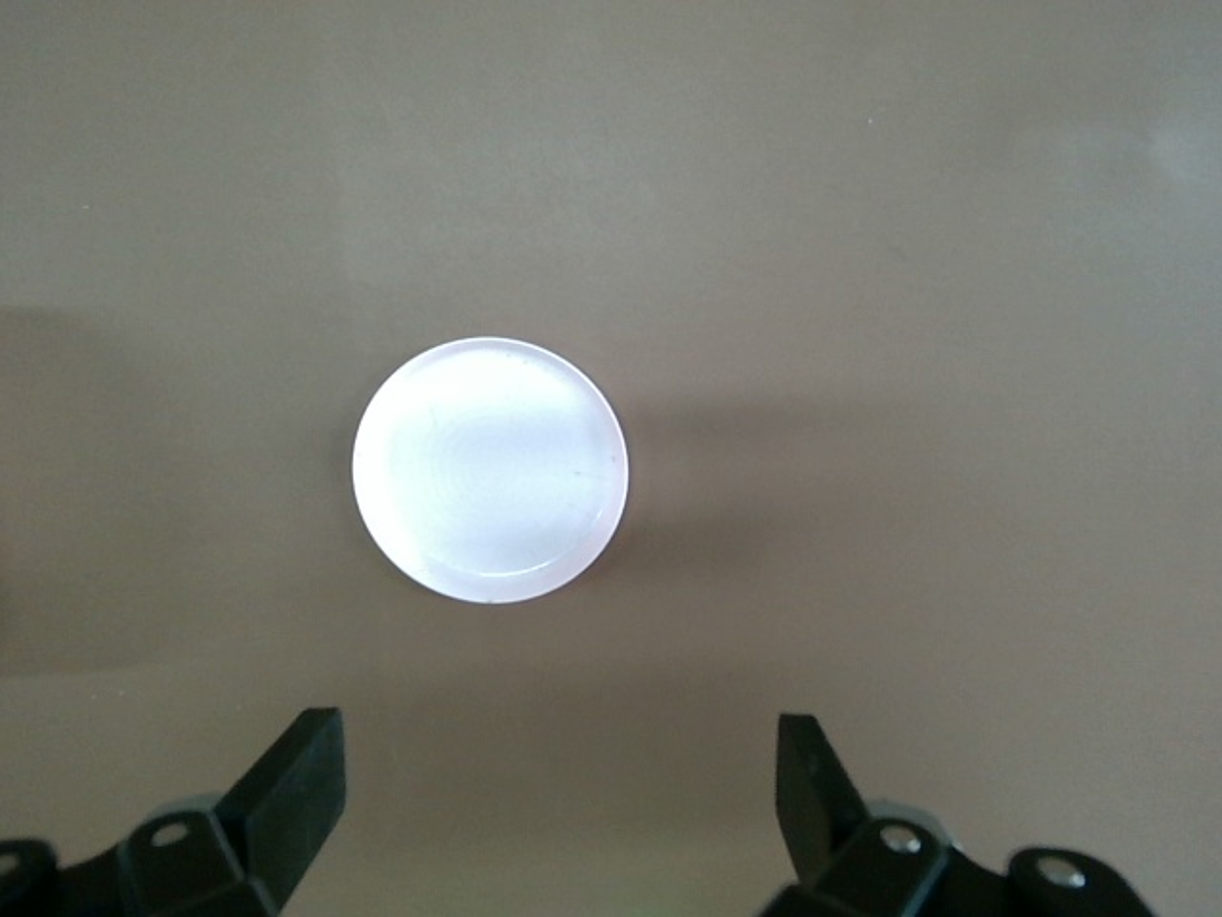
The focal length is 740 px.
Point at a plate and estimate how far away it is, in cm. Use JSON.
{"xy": [489, 453], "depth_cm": 51.4}
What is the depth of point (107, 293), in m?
0.48
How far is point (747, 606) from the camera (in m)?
0.55
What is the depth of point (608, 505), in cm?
51.6
